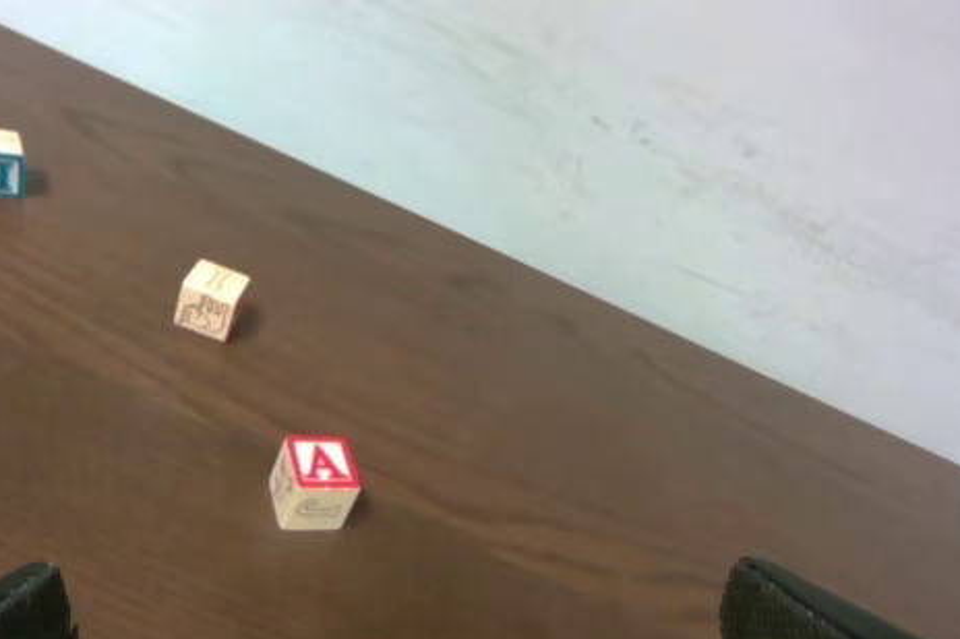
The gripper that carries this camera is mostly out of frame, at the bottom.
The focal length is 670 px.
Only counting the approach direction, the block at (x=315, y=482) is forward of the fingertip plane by 6.5 inches.
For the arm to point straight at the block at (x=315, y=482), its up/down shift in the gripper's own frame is 3.6 inches down.
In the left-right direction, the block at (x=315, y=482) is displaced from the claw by 1.2 inches to the left.
